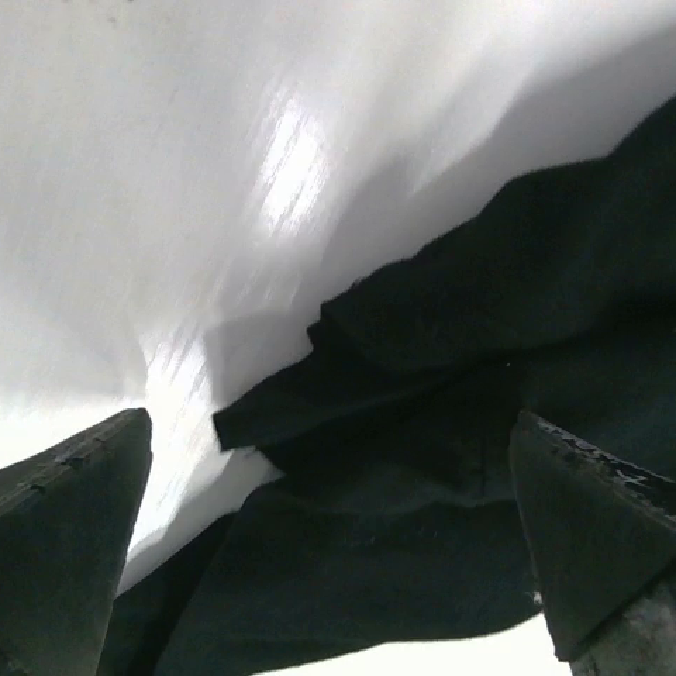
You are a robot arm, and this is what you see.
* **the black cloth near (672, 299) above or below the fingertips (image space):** above
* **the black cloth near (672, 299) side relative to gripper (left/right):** right
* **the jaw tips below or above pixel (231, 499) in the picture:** above
